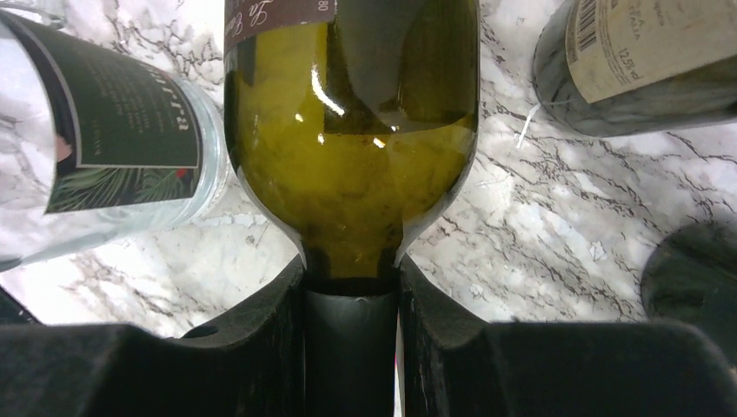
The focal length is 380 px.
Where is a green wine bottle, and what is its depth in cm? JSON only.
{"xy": [351, 82], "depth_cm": 8.3}
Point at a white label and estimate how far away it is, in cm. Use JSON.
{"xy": [638, 41], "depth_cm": 10.4}
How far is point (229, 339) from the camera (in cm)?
6.6
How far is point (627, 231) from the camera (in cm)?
20.2
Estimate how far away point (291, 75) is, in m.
0.084
